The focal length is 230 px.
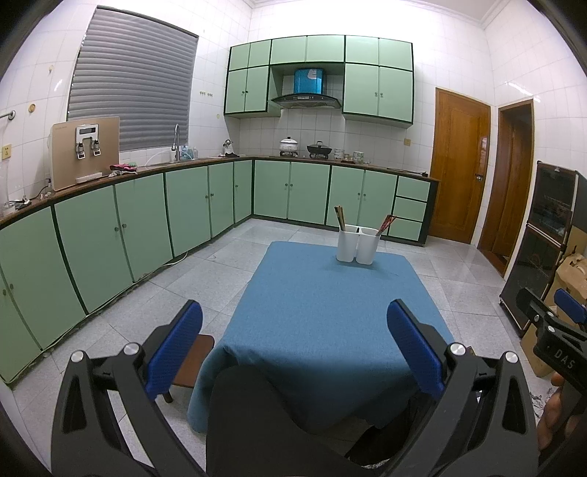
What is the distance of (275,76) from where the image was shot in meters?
2.351

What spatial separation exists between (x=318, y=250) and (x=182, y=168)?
130.5cm

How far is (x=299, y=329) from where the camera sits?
1.659 ft

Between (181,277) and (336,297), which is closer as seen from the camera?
(336,297)

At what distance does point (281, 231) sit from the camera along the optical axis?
249.9 cm

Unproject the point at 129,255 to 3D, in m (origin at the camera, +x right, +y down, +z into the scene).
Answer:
(-1.099, 0.096, 1.204)

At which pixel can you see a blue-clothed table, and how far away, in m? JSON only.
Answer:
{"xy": [323, 316], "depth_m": 0.552}

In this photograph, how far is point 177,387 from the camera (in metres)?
0.716

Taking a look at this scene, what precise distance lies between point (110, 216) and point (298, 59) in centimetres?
252.4

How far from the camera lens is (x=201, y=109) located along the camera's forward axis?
219.1 cm

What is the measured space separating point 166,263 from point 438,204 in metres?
3.206

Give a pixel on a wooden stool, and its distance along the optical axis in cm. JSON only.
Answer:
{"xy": [193, 361], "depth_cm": 65.3}

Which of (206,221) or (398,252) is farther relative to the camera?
(398,252)

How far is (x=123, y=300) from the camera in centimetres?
114.4

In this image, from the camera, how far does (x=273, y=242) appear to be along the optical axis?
3.107ft

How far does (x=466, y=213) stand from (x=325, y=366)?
3166mm

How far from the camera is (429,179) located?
6.686 feet

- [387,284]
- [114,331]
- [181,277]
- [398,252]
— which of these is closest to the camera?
[387,284]

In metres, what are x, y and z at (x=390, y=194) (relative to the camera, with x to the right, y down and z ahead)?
(1.030, -0.501, 2.246)
